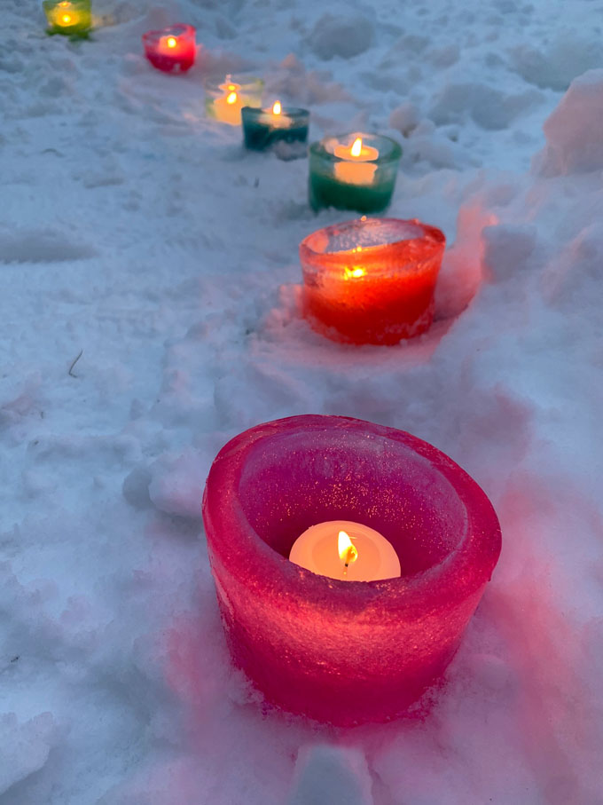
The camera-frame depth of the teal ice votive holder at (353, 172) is 107.4 centimeters.
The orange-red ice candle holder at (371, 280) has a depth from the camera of 80.2 centimeters.
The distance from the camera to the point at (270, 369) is 79.1 centimeters.
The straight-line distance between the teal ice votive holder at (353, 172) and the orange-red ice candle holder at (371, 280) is 31.5 centimeters.
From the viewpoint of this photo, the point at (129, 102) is 143.4 centimeters away.
